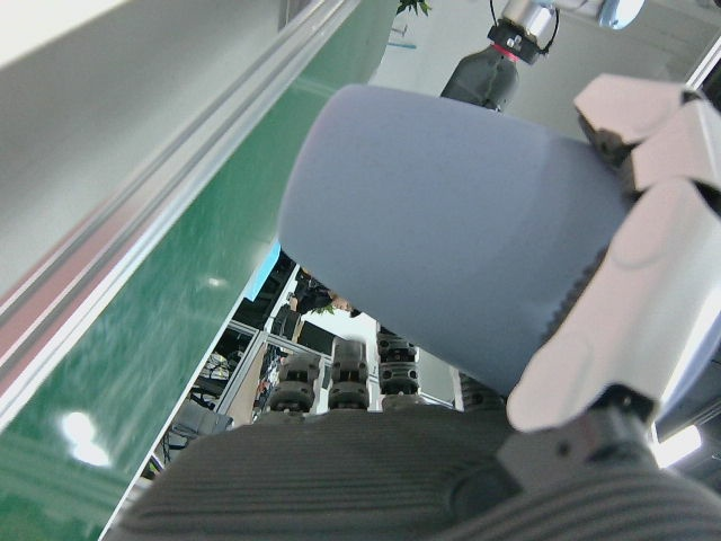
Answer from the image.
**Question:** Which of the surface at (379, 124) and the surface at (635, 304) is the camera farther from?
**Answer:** surface at (379, 124)

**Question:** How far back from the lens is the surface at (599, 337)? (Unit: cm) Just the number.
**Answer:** 7.5

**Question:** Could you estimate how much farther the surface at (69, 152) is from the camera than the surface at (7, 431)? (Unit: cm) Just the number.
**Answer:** 27.8

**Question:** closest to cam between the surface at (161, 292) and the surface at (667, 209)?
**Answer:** surface at (667, 209)

